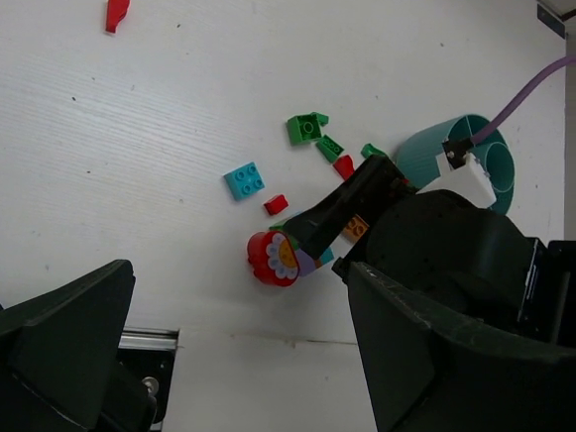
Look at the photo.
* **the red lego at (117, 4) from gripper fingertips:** 351mm.
